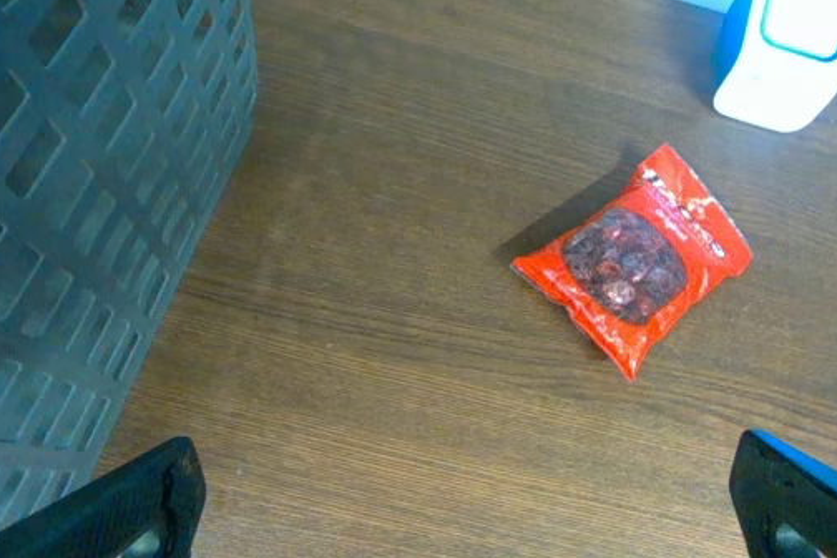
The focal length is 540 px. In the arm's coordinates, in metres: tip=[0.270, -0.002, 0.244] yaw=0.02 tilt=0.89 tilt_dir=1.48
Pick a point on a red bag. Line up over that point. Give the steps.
Red bag: at (630, 269)
Spot straight below the gripper: (405, 502)
Error right in the image ≈ 0.147 m
Error up in the image ≈ 0.153 m
Image right, in the arm's axes = (cos(yaw), sin(yaw)) = (cos(0.02), sin(0.02)) = (1.000, 0.020)
Image up, in the arm's axes = (-sin(yaw), cos(yaw)) = (-0.020, 1.000)
Move = error right * image right + error up * image up = 0.147 * (1.000, 0.020) + 0.153 * (-0.020, 1.000) = (0.144, 0.156) m
New position = tip + move = (0.270, -0.002) + (0.144, 0.156) = (0.414, 0.154) m
Length of the move = sqrt(0.144^2 + 0.156^2) = 0.212 m
Lined up already (within 0.02 m)? 0.212 >= 0.02, so no
